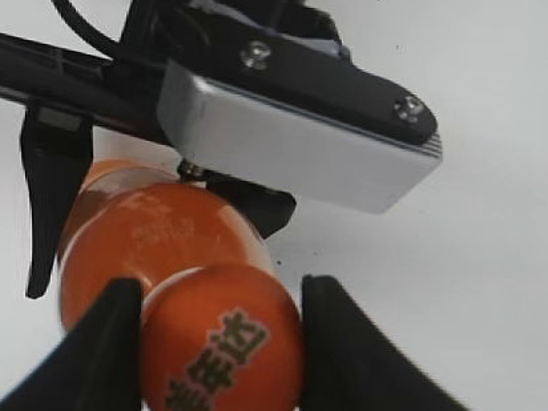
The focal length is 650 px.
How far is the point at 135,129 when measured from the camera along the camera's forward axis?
221mm

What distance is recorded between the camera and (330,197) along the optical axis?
17.3cm

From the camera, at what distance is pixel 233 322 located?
107mm

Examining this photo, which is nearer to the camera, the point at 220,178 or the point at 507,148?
the point at 220,178

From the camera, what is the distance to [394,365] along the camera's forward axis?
3.52 inches

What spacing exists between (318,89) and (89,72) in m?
0.10

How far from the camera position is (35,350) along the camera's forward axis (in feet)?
1.15

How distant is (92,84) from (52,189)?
0.04 metres

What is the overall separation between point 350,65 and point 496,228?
0.27 metres

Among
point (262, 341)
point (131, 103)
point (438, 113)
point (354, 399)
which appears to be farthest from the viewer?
point (438, 113)

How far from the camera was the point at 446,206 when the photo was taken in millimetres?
403

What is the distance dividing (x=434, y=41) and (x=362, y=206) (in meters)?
0.24

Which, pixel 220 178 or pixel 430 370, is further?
pixel 430 370

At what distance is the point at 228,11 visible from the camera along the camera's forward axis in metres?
0.18

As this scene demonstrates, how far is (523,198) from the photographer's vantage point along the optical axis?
1.363 ft

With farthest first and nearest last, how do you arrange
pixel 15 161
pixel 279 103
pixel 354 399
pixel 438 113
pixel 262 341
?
1. pixel 438 113
2. pixel 15 161
3. pixel 279 103
4. pixel 262 341
5. pixel 354 399

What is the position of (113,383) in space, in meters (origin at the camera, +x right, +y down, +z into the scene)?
(-0.022, 0.024, 0.089)

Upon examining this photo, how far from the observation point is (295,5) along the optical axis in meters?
0.20

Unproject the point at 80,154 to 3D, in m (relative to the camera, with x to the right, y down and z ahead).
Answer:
(-0.068, -0.018, 0.224)

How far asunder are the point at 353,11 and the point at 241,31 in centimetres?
23.0

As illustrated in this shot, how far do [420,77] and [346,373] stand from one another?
326 millimetres

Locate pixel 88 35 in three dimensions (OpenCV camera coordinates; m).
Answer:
(-0.062, -0.057, 0.213)

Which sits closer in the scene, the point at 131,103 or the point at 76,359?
the point at 76,359
